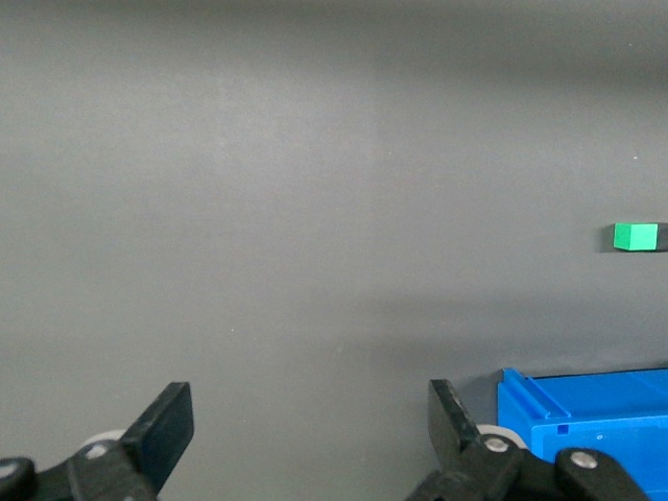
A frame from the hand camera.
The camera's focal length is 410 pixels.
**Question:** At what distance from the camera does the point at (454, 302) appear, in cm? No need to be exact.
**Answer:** Approximately 59 cm

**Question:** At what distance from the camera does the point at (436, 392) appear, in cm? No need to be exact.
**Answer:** Approximately 14 cm

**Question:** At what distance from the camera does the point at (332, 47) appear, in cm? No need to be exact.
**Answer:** Approximately 53 cm

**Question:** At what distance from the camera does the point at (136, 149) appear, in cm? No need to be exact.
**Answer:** Approximately 55 cm

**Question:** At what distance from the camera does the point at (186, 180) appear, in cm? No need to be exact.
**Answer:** Approximately 56 cm

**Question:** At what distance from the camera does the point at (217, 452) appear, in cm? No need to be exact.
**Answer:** Approximately 62 cm

